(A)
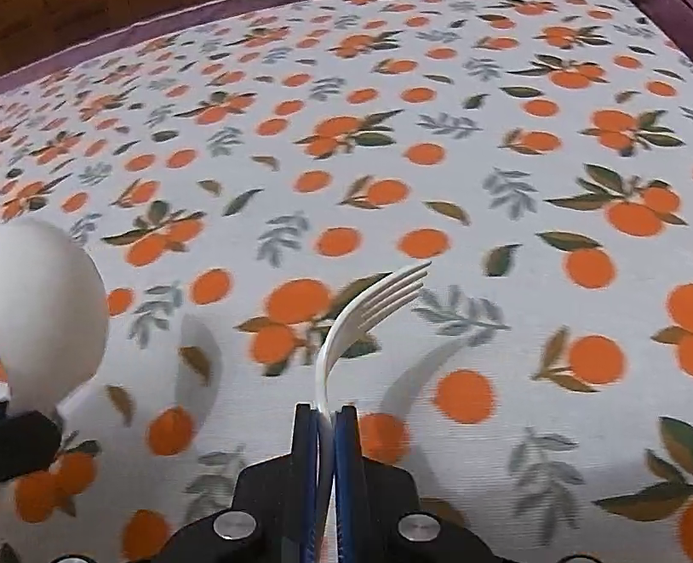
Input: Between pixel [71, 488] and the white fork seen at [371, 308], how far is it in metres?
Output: 0.137 m.
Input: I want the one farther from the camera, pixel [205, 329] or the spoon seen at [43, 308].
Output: Pixel [205, 329].
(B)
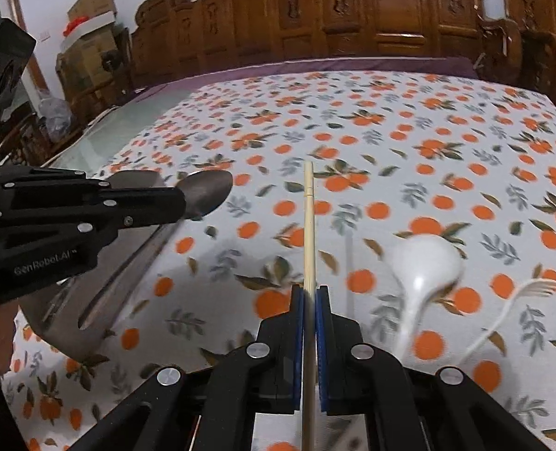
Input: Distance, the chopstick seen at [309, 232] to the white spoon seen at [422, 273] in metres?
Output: 0.095 m.
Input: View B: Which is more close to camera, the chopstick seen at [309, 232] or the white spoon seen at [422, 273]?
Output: The chopstick.
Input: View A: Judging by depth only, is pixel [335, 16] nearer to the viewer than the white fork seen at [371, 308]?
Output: No.
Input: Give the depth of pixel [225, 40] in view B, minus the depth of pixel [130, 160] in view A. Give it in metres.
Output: 0.925 m.
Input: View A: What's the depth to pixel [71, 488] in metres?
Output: 0.173 m.
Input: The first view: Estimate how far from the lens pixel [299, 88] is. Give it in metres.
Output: 0.355 m.
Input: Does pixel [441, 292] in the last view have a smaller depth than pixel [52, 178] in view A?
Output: Yes.
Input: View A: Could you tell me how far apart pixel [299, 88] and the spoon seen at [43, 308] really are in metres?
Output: 0.277 m.
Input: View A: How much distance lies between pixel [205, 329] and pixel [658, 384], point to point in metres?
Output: 0.180 m.
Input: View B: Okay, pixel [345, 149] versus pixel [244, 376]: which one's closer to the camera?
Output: Pixel [244, 376].
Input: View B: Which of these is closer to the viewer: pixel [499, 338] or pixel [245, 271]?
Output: Pixel [499, 338].
